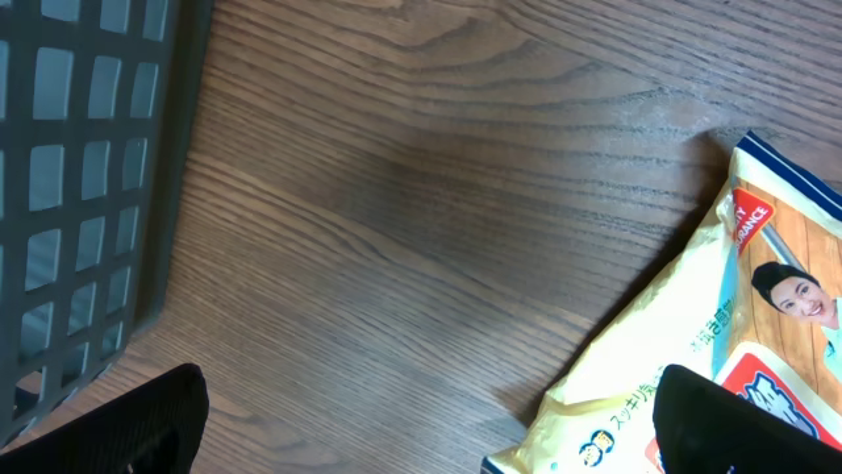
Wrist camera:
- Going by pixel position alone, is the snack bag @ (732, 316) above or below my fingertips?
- above
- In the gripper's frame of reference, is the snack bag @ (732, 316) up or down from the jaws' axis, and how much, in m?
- down: 0.040 m
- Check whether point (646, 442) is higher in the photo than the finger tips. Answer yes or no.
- no
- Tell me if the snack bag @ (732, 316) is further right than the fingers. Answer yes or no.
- yes
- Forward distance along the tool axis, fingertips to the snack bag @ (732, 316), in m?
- about 0.081 m
